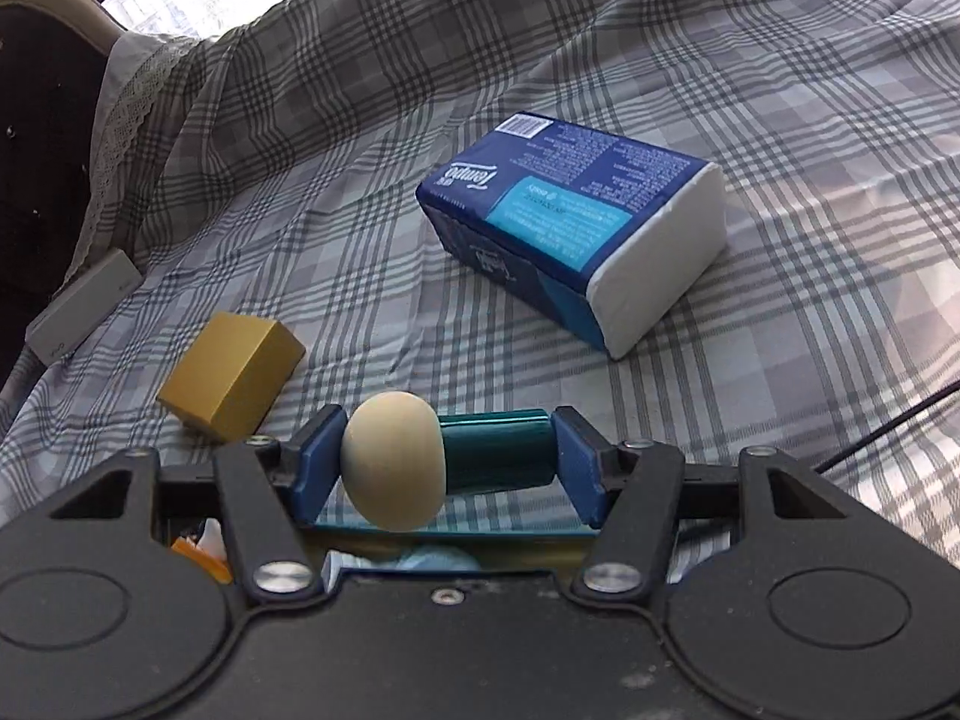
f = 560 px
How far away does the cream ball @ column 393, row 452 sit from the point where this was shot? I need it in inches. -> 4.7 in
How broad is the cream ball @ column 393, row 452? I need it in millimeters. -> 24 mm
